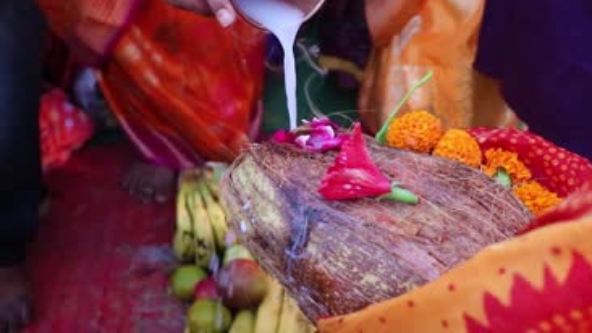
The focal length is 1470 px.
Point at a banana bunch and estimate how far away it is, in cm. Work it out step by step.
Pixel: (199, 217)
Edge pixels: (199, 265), (201, 168)
Apparent size = sqrt((201 - 199)^2 + (265 - 168)^2) = 97 px
Physical size ≈ 12.4 cm
Distance = focal length * physical size / apparent size = 1470 * 12.4 / 97 = 187.9 cm
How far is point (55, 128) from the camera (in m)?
2.133
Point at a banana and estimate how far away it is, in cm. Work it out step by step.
Pixel: (201, 227)
Edge pixels: (193, 175), (207, 267)
Apparent size = sqrt((207 - 193)^2 + (267 - 175)^2) = 93 px
Physical size ≈ 11.8 cm
Distance = focal length * physical size / apparent size = 1470 * 11.8 / 93 = 186.5 cm
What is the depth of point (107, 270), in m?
1.901
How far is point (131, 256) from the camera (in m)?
1.935
